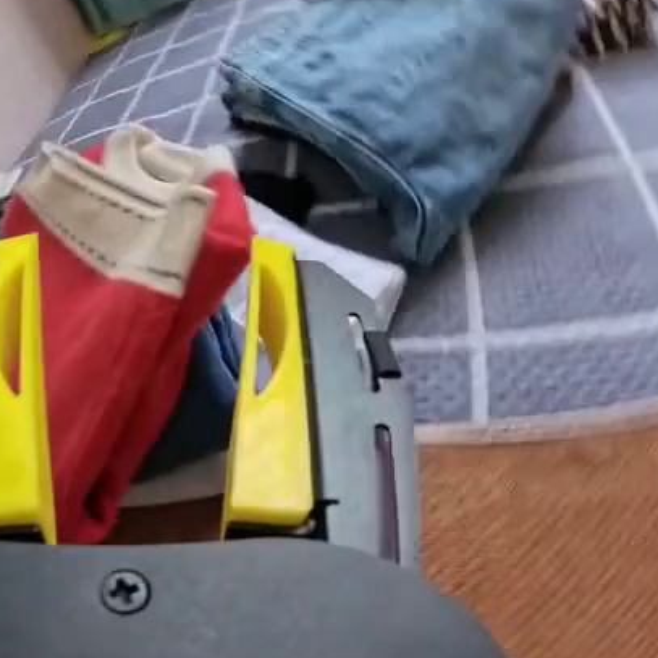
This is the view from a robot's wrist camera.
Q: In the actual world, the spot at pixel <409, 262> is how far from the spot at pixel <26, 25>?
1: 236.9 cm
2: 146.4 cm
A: 2
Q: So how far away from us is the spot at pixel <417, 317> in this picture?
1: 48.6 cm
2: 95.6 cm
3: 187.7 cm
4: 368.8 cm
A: 1
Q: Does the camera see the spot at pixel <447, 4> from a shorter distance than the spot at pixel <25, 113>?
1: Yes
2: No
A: 1
